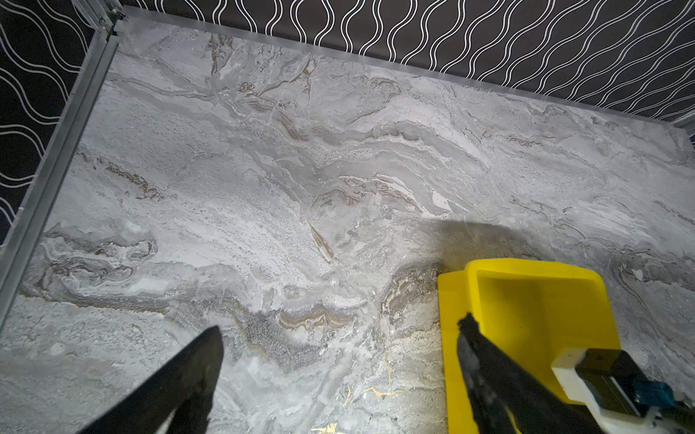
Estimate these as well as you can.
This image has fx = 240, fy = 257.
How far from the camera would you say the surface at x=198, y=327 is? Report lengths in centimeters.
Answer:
About 25.5 cm.
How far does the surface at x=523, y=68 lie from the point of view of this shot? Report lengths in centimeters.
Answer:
About 45.5 cm.
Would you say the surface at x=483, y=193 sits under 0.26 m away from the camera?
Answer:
Nope.
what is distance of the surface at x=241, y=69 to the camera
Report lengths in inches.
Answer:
About 14.2 in.
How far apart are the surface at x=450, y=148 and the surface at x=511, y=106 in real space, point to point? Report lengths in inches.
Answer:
About 6.8 in.
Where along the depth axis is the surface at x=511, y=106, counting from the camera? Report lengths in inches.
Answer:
About 17.7 in.
